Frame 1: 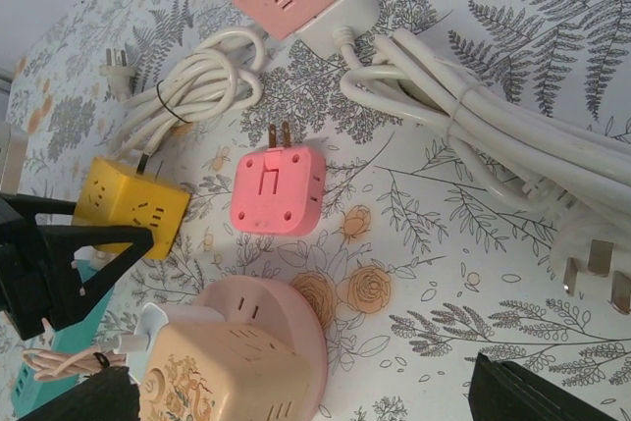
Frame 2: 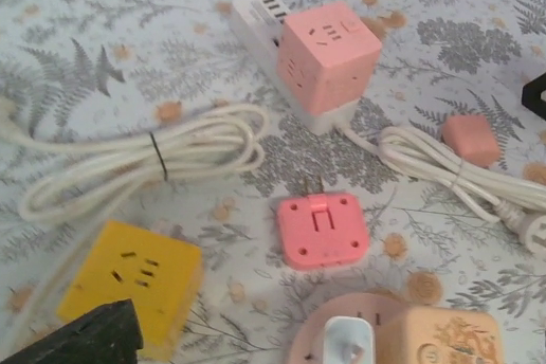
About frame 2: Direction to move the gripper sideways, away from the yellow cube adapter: right.
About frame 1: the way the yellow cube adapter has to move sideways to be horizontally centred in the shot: right.
